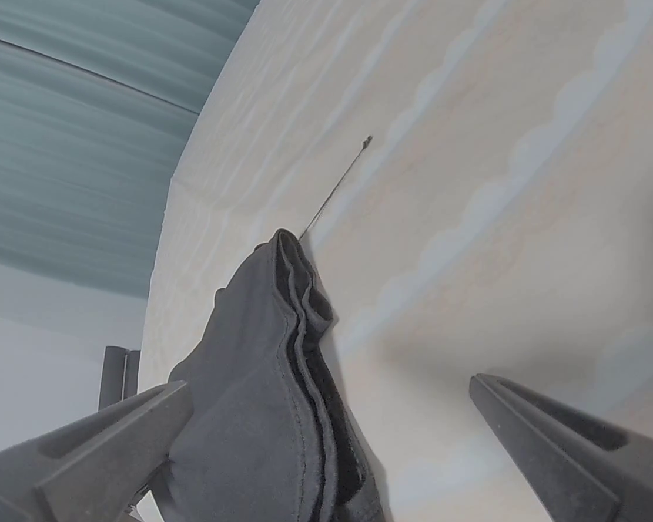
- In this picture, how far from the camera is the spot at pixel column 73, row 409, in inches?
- 64.4 in or so.
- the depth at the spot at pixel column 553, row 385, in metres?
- I'd estimate 0.079 m.
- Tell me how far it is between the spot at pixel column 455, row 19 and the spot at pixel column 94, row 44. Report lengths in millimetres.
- My estimate is 1682 mm.
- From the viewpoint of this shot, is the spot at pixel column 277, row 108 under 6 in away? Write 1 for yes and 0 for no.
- 0
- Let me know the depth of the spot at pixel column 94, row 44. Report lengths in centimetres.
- Looks like 99.4 cm.
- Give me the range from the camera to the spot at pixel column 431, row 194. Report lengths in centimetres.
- 13.6 cm or so.
